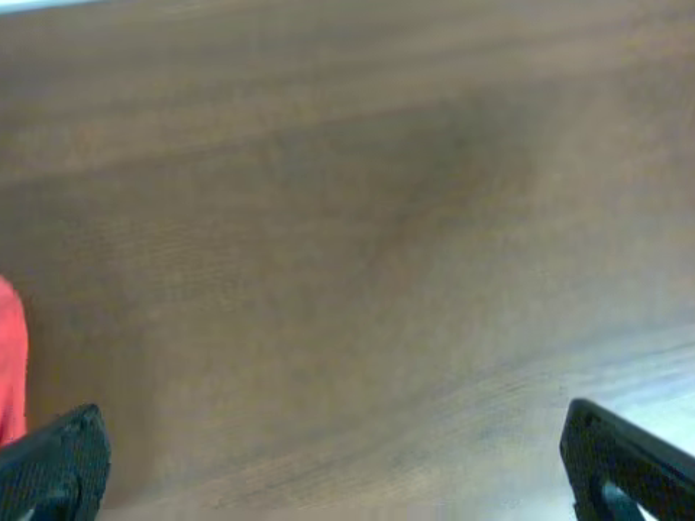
What distance is the point at (461, 374) from the camera at? I need it in centimetres. Answer in JSON.
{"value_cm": 36.0}
What distance is the point at (0, 356) from the camera at? I need it in centimetres. Answer in JSON.
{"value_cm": 29.7}
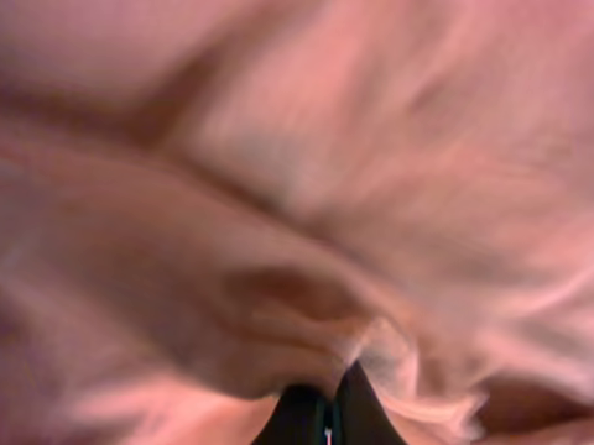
What distance is the point at (130, 281) from the camera at? I need it in centimetres. Answer in JSON.
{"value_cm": 11.6}
What distance is the point at (426, 190) from the camera at? I need it in centimetres. Answer in JSON.
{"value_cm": 13.1}
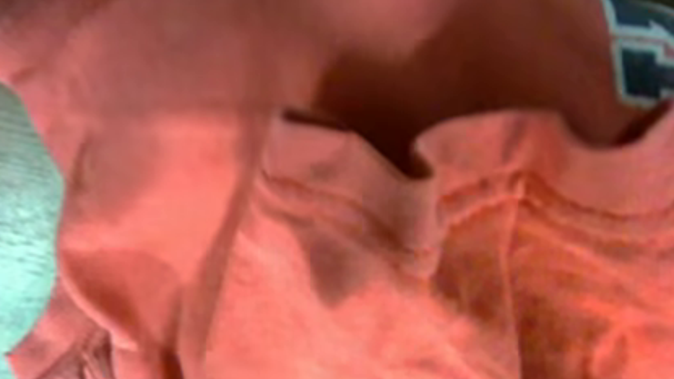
What distance is the point at (4, 0) from the camera at? I need it in centimetres. Answer in JSON.
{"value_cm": 11.1}
What distance is the point at (23, 316) from the camera at? I need it in centimetres. Answer in JSON.
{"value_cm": 17.5}
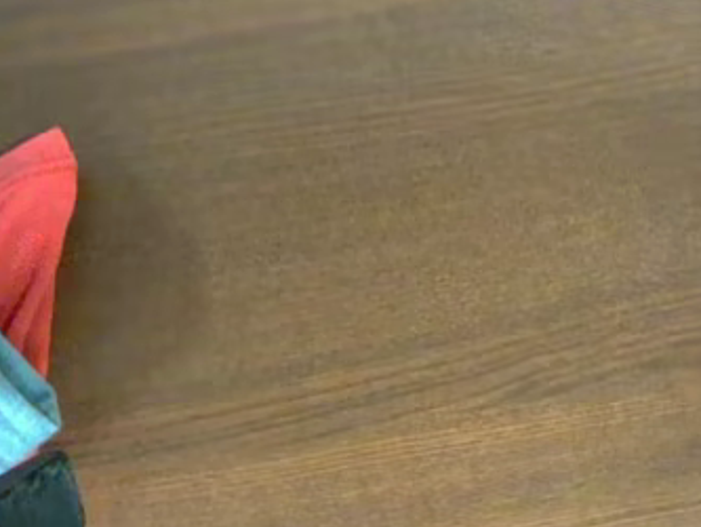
What distance is the point at (630, 167) from the camera at? I need it in centimetres. Answer in JSON.
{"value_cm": 38.4}
What distance is the point at (28, 380) from the camera at? I need it in centimetres. Answer in JSON.
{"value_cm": 31.0}
